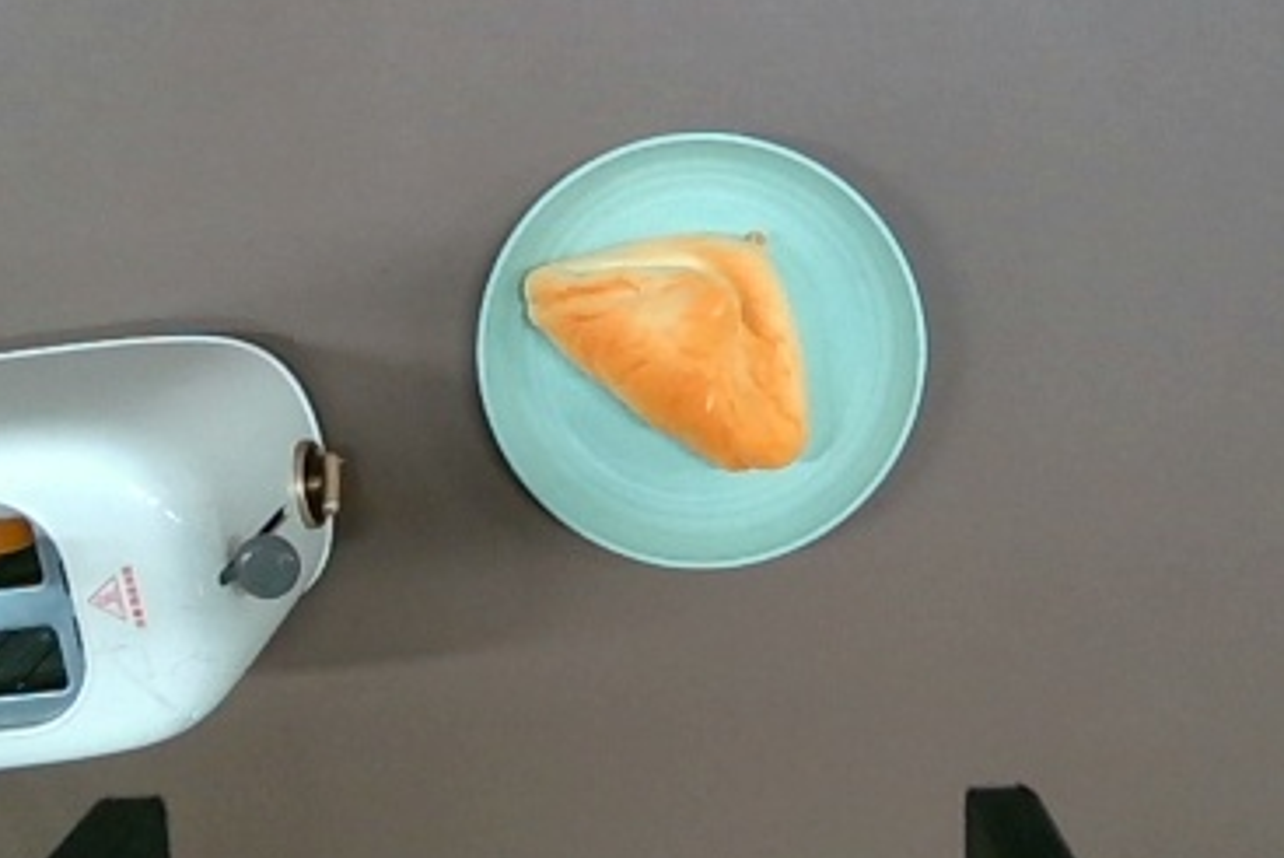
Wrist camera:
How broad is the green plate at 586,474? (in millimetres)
203 mm.
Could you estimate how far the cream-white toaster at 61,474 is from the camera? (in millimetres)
476 mm.
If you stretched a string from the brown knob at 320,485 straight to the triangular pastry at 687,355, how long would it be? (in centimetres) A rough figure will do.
17 cm.
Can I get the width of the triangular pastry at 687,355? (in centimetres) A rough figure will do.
9 cm.
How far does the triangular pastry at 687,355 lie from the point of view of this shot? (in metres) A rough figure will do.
0.58 m.
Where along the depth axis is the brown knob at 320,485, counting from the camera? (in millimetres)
600 mm.
